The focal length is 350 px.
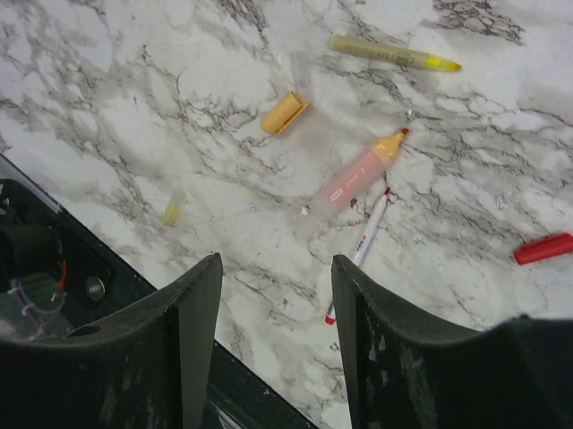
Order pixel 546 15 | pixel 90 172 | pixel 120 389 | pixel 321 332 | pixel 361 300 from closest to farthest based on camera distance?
pixel 120 389 < pixel 361 300 < pixel 546 15 < pixel 321 332 < pixel 90 172

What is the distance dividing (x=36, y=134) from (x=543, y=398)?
0.53 meters

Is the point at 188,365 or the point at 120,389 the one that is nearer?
the point at 120,389

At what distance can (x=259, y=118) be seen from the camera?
0.33 metres

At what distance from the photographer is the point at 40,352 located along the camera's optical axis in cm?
4.4

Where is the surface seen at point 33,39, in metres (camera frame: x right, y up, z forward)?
(-0.302, 0.210, 0.409)

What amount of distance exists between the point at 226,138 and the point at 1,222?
343mm

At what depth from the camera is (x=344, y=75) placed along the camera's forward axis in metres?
0.30

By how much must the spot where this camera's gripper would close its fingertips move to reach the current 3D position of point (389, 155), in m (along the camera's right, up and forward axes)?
(0.087, 0.070, 0.134)

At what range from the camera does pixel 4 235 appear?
14.85 inches

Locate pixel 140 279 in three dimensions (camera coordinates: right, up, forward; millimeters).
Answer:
(-173, -72, 406)

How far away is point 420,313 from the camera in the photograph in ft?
0.28

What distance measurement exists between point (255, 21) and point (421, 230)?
0.24 meters

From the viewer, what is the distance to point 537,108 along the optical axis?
0.837 feet

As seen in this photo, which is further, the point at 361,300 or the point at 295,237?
the point at 295,237

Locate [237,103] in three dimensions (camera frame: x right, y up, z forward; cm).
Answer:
(-4.9, 10.9, 33.4)

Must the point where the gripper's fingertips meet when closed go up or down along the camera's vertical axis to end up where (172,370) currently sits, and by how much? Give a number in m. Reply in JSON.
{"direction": "down", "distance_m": 0.019}

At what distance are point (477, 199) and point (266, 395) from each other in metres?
0.28

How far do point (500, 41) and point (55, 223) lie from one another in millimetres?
498

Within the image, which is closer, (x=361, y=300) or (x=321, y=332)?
(x=361, y=300)

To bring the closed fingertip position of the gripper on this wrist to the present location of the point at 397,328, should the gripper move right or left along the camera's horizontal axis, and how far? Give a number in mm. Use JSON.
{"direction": "right", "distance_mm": 28}

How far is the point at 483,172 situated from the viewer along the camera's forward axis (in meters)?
0.27

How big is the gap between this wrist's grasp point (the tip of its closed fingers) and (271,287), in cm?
20.6

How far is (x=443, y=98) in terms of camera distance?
0.28 metres

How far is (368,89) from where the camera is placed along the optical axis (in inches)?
11.53

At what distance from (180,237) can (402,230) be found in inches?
8.97

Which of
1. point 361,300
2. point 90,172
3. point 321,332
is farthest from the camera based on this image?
point 90,172
